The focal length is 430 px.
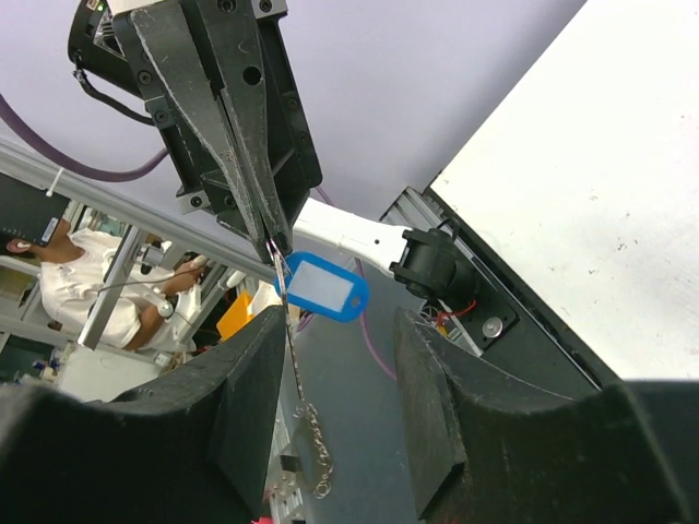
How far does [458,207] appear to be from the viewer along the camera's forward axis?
0.737 meters

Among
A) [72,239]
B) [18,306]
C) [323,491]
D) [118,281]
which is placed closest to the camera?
[323,491]

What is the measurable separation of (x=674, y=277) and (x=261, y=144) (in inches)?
18.64

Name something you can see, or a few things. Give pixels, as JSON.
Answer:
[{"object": "thin chain", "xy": [318, 440]}, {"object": "blue oval tag", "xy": [324, 287]}]

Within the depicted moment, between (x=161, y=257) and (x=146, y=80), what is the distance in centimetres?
81.6

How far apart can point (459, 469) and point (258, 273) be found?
786mm

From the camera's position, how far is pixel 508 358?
55.6 centimetres

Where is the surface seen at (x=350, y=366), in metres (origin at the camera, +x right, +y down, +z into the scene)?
(0.005, 0.193, 0.785)

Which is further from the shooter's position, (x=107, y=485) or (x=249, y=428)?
(x=249, y=428)

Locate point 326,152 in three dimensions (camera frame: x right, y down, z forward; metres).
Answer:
(-0.038, -0.196, 0.780)

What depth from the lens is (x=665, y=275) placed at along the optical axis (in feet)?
1.494

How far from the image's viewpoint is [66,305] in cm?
139.6

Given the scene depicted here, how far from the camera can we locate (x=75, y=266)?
141.8cm

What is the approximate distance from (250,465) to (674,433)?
0.083 m

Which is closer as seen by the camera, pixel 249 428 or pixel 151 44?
pixel 249 428

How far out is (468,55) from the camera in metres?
0.757

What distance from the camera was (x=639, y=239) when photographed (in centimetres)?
49.0

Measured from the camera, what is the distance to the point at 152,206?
714mm
